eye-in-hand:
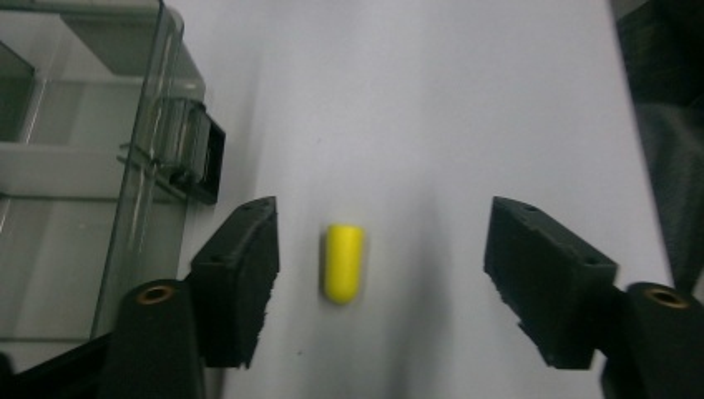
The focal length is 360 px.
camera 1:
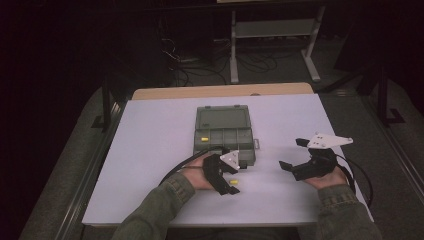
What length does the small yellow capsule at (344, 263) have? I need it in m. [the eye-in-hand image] 0.025
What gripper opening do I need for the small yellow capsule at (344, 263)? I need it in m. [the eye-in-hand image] 0.011
